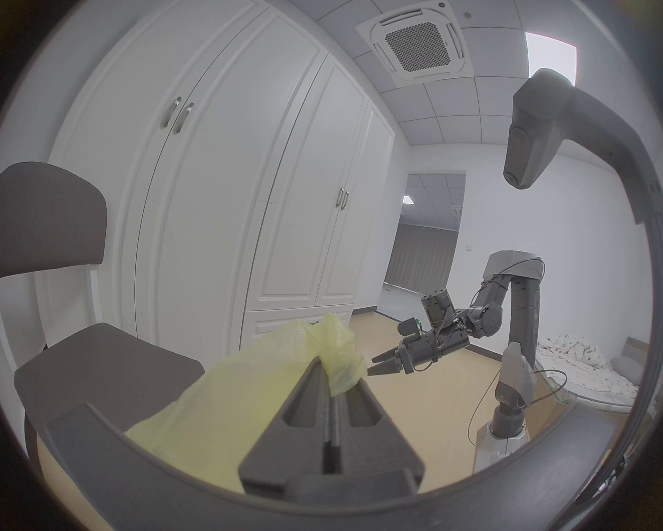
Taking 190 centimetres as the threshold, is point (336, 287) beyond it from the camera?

no

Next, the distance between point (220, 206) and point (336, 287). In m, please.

0.758 metres

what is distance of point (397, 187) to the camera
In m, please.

2.611 metres

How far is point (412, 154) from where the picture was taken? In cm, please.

264.6 centimetres

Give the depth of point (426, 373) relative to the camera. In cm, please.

125.1 centimetres

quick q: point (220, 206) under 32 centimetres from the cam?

no

